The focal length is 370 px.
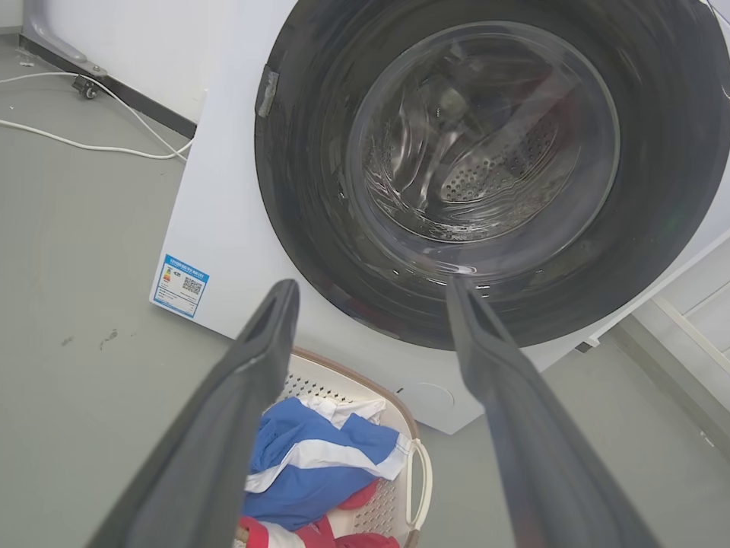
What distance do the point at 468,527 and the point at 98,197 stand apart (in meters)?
0.95

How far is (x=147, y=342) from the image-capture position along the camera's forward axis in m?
0.61

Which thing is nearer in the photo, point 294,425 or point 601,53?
point 601,53

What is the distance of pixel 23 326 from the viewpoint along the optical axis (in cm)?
53.9

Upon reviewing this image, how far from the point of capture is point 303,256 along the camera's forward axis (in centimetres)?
48.3

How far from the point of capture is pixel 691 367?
5.115 ft

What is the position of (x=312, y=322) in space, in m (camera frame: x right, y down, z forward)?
(-0.083, 0.076, 0.598)

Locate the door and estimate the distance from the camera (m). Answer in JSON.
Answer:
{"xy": [674, 153], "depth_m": 0.345}

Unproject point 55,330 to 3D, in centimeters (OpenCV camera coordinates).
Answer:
(-45.1, 8.3, 55.6)

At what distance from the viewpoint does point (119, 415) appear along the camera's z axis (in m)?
0.52

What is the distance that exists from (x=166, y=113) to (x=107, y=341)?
0.73 m

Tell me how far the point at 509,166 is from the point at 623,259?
0.18m

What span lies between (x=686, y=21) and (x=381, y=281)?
1.317ft

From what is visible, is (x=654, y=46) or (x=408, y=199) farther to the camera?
(x=408, y=199)

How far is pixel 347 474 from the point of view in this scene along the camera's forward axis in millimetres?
495

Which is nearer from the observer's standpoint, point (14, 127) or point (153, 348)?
point (153, 348)

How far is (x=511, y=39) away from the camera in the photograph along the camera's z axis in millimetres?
351

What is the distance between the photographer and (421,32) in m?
0.35
